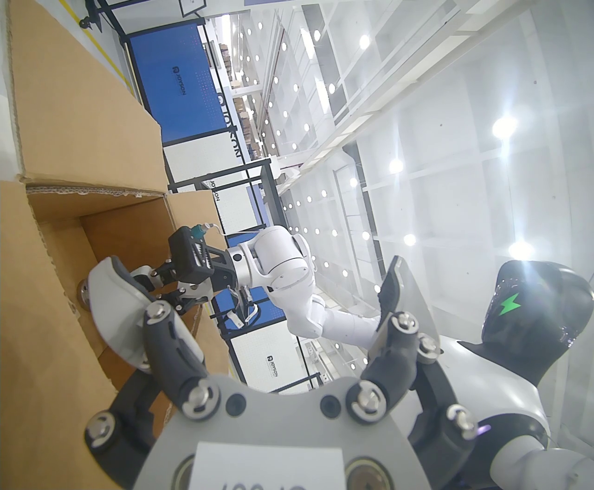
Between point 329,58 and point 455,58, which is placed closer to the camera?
point 455,58

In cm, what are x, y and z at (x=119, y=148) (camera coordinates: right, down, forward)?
(-17.7, -10.8, 22.9)

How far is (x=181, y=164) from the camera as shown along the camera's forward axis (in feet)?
9.297

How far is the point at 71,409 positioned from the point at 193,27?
401.5cm

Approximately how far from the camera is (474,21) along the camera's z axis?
107.07 inches

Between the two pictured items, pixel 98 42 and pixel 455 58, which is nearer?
pixel 98 42

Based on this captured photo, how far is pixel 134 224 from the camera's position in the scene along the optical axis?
0.395 metres

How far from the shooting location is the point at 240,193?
2.996m

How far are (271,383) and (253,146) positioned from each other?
7.094 metres

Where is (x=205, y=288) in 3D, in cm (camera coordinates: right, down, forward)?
(-12.0, 6.1, 33.9)

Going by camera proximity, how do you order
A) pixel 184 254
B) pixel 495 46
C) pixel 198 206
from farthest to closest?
pixel 495 46 → pixel 198 206 → pixel 184 254

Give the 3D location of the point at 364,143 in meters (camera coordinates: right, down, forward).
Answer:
(2.094, -2.754, 5.694)

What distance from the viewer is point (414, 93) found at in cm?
427.6

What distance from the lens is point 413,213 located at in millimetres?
5026

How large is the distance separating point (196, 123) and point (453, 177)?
4.573m

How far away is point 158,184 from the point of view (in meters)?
0.354

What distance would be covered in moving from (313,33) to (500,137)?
16.063 ft

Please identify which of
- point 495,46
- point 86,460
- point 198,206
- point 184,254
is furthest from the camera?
point 495,46

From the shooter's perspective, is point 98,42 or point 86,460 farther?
point 98,42

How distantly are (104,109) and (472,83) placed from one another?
5297 mm

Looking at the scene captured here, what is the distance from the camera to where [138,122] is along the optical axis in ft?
0.937

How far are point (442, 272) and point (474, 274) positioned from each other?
0.645 metres

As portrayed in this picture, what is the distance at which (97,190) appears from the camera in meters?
0.196
